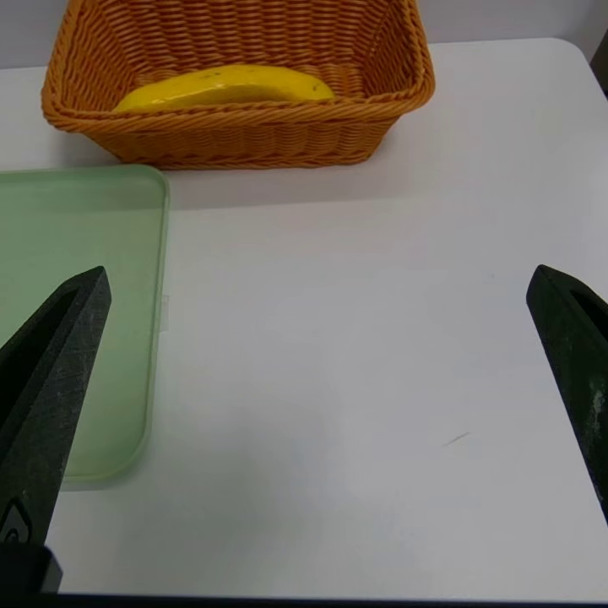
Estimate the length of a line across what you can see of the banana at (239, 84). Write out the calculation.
True size ≈ 16.0 cm
Opposite edges: (131, 91), (319, 79)
Apparent size = √((319 - 131)² + (91 - 79)²) = 188 px
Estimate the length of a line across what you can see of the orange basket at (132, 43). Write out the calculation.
True size ≈ 29.3 cm
Opposite edges: (44, 84), (433, 84)
Apparent size = 433 - 44 = 389 px
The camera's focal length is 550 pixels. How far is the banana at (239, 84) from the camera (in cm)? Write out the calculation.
Distance from the camera = focal length × true size / apparent size = 550 × 16.0 / 188 = 46.8 cm
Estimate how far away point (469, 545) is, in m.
0.32
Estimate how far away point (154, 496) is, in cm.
34.2
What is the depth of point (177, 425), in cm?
36.5
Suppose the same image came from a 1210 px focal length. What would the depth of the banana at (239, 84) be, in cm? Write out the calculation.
Distance from the camera = focal length × true size / apparent size = 1210 × 16.0 / 188 = 103.0 cm
